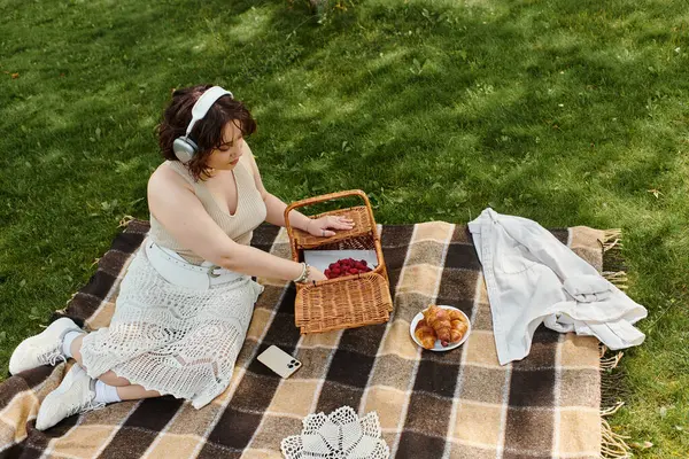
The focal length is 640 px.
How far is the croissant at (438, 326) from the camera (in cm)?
375.0
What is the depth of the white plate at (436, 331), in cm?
383.0
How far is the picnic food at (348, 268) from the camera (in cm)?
404.3
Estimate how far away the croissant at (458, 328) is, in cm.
378.4
